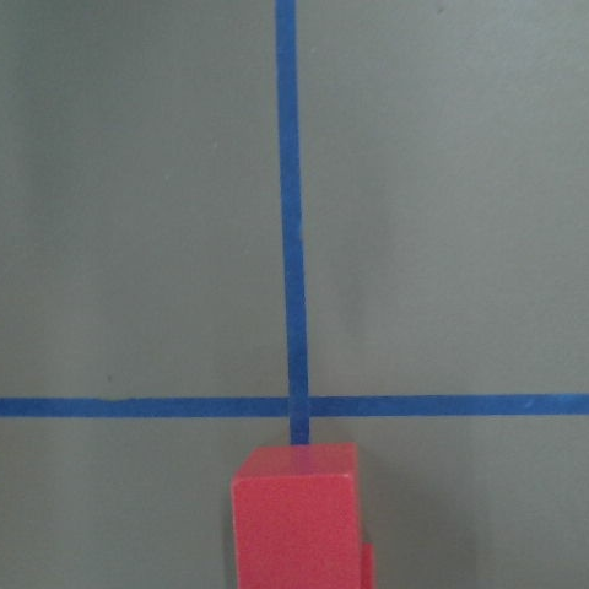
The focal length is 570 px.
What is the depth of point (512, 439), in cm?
27.5
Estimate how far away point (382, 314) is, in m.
0.280
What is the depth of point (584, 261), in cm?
27.1
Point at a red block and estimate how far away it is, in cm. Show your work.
Location: (298, 539)
Opposite edges: (235, 522), (358, 515)
Size in the image = √((358 - 235)² + (522 - 515)²) = 123 px
True size ≈ 5.2 cm
Distance from the camera = focal length · true size / size in the image = 570 · 5.2 / 123 = 24.1 cm
